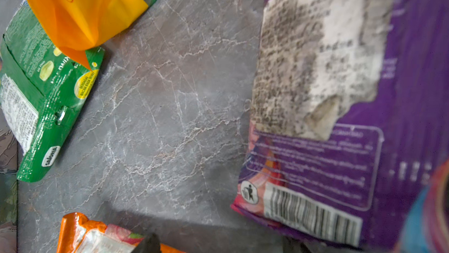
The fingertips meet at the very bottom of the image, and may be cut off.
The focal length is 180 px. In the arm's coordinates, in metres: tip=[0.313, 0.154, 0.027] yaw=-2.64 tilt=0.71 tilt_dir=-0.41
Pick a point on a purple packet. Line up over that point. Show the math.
Purple packet: pixel (403, 108)
Where the gripper would land: (231, 230)
Offset right in the image ≈ 0.068 m
Offset up in the image ≈ 0.054 m
Image right, in the arm's axes = (cos(yaw), sin(yaw)) = (cos(-2.64), sin(-2.64)) = (-0.877, -0.481)
Image up, in the arm's axes = (-sin(yaw), cos(yaw)) = (0.481, -0.877)
Move = offset right × image right + offset up × image up = 0.068 × (-0.877, -0.481) + 0.054 × (0.481, -0.877) = (-0.034, -0.080) m
New position = tip + move = (0.313, 0.154) + (-0.034, -0.080) = (0.279, 0.074) m
Distance to move = √((-0.034)² + (-0.080)²) = 0.087 m
Lined up before the move (within 0.02 m)? 0.087 ≥ 0.02, so no
